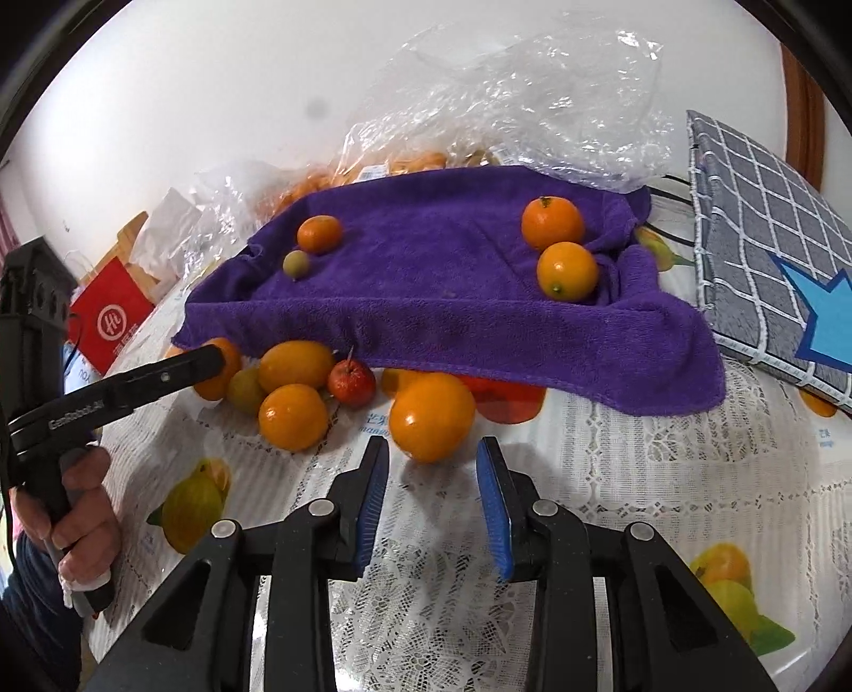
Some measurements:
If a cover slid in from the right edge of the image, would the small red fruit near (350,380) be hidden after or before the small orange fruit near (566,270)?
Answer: After
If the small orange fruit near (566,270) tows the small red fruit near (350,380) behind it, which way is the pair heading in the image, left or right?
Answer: Right
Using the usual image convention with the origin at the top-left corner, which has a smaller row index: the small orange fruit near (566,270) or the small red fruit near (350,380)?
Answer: The small orange fruit
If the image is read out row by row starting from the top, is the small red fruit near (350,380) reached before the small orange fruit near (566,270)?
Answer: No
